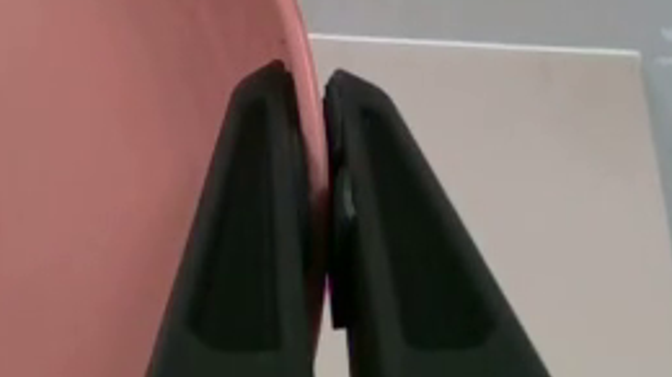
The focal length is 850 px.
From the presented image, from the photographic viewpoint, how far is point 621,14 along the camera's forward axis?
0.702 metres

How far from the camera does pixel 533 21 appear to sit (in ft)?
2.354

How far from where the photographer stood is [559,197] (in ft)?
1.616

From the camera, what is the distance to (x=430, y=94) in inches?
22.68

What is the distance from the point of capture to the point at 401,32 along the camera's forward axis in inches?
26.76

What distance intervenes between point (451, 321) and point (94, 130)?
0.290ft

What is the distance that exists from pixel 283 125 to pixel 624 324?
1.162 ft

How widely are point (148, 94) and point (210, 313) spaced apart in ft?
0.237

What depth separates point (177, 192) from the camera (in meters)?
0.142

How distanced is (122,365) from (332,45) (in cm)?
51.9

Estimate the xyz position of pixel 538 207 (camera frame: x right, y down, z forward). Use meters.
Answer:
(0.110, 0.010, 0.486)

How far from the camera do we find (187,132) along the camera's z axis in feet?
0.460

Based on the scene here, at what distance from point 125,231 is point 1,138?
0.035 meters

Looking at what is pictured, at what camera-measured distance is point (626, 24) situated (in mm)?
708

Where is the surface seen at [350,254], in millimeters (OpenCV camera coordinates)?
(1, 7, 98)

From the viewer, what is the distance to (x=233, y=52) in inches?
5.24

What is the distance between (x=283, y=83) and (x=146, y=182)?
42mm

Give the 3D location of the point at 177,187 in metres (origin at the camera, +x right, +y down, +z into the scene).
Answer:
(-0.027, 0.000, 0.142)
